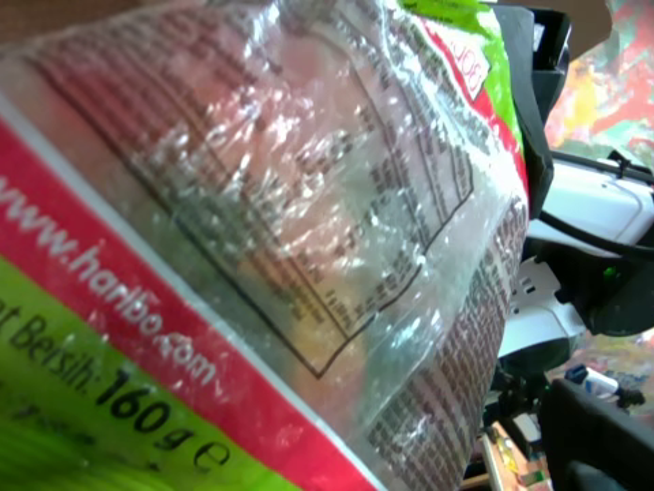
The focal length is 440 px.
- How far off is the surface at column 650, row 341 from whoever took this picture? No need to be exact. Write numbers in words.
- two hundred thirty-two centimetres
- Would you say the surface at column 215, row 415 is behind the surface at column 453, row 355, depth-wise, from the camera's view? Answer yes or no.
- no
- Tell me how far it is between the surface at column 215, row 415 and the surface at column 453, row 355. No need to be exact. Write numbers in words.
- five centimetres
- Can you tell how far the surface at column 412, row 454 is from the camera? No need to be exact. Write numbers in words.
- eight centimetres
- Between the surface at column 647, row 143 and the surface at column 650, row 341, what's the distance? No need to be exact. Write numbers in words.
- one hundred ten centimetres
